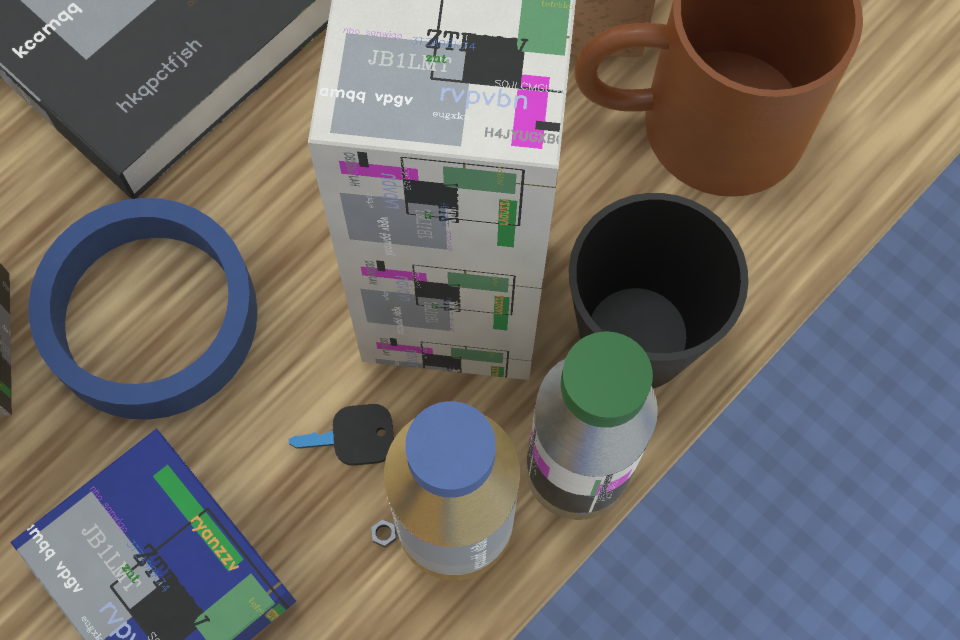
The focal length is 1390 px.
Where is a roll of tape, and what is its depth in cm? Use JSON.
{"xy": [107, 237], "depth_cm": 61.6}
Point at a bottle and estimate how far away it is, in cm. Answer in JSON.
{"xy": [591, 426], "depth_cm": 47.7}
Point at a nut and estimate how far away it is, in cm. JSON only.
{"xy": [387, 541], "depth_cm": 58.1}
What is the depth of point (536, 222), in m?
0.44
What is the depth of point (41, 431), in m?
0.60
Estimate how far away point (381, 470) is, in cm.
59.6
